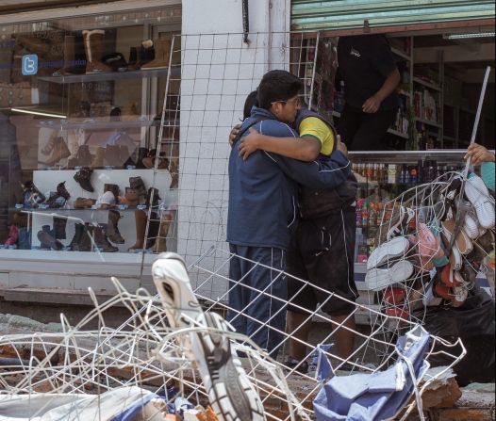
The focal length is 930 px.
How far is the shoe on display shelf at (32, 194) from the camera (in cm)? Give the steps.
Edges: (31, 180), (31, 208)
Physical size across the view ≈ 24.3 cm
Size in the image = 208 - 180 = 28 px
Distance from the camera = focal length * physical size / size in the image = 930 * 24.3 / 28 = 807.1 cm
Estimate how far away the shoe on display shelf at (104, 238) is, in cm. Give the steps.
Edges: (97, 224), (111, 252)
Physical size across the view ≈ 26.1 cm
Size in the image = sqrt((111 - 97)^2 + (252 - 224)^2) = 31 px
Distance from the camera = focal length * physical size / size in the image = 930 * 26.1 / 31 = 783.0 cm
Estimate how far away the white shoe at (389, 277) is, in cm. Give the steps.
Edges: (365, 283), (413, 268)
Physical size across the view ≈ 29.5 cm
Size in the image = sqrt((413 - 365)^2 + (283 - 268)^2) = 50 px
Distance from the camera = focal length * physical size / size in the image = 930 * 29.5 / 50 = 548.7 cm
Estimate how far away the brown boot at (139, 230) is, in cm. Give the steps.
Edges: (142, 209), (135, 250)
Physical size across the view ≈ 34.1 cm
Size in the image = sqrt((142 - 135)^2 + (250 - 209)^2) = 42 px
Distance from the camera = focal length * physical size / size in the image = 930 * 34.1 / 42 = 755.1 cm
